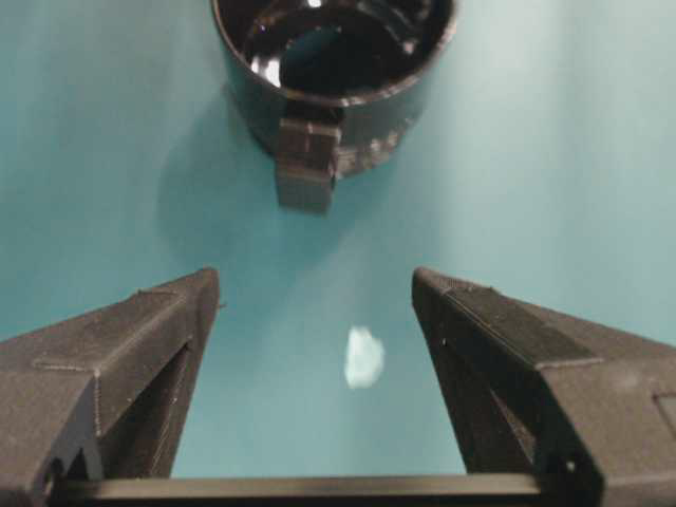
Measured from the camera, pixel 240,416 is 22.2 cm away.
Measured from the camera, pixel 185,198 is 24.2 cm away.
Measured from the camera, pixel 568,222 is 24.4 cm away.
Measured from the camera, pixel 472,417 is 13.2 cm away.
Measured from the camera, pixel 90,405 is 8.6 cm away.
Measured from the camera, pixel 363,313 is 23.3 cm away.
